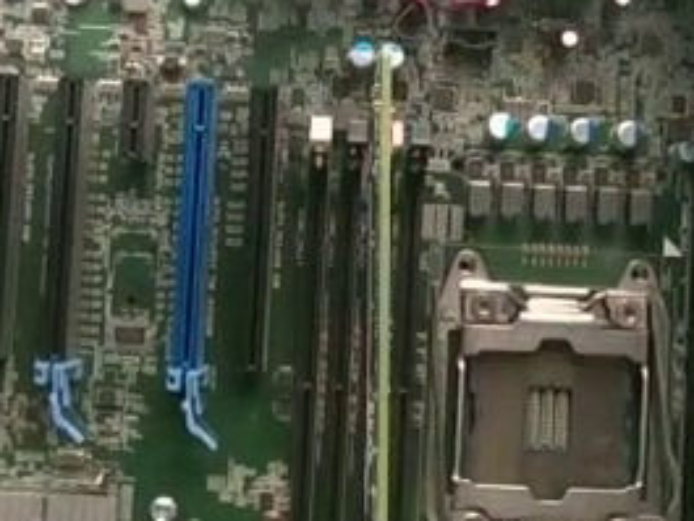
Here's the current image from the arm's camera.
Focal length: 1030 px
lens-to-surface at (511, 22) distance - 334 mm
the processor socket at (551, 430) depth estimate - 334 mm
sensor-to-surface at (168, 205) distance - 332 mm
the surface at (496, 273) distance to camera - 335 mm
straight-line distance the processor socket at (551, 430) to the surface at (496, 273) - 53 mm
